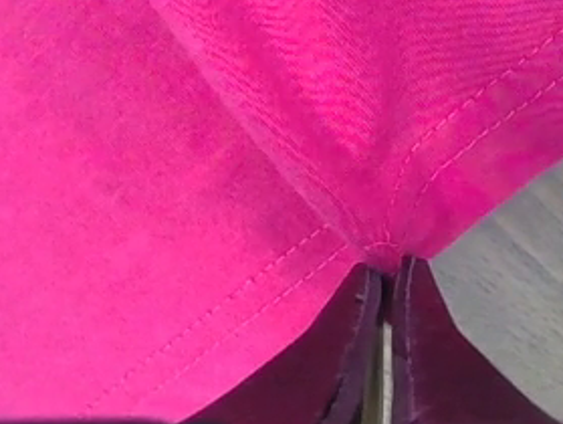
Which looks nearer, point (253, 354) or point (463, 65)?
point (463, 65)

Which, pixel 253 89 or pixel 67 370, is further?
pixel 67 370

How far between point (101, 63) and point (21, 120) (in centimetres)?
2.1

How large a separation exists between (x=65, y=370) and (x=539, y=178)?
11.5 centimetres

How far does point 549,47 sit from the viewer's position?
5.26 inches

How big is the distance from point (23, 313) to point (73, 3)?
73 mm

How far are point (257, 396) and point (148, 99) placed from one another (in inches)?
3.19

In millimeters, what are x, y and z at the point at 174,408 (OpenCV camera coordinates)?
(-24, 45, 194)

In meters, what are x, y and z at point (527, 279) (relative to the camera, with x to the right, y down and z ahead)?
(0.054, 0.015, 0.171)

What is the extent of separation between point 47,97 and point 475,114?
80 mm

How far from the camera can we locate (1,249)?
17.7cm

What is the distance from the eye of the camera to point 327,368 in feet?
0.31

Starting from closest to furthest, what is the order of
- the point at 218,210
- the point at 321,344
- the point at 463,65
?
the point at 321,344
the point at 463,65
the point at 218,210

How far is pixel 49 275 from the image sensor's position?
179 mm

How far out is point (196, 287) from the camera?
0.582ft

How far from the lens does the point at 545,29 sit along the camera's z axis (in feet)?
0.43

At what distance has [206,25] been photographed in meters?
0.14

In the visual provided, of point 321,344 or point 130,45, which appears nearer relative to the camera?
point 321,344

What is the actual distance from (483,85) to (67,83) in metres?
0.08

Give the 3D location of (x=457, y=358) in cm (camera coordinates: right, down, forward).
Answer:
(2.1, 1.8, 9.6)

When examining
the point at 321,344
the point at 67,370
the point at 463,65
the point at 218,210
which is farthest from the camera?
the point at 67,370

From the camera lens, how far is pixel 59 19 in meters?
0.15

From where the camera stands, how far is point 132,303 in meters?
0.18
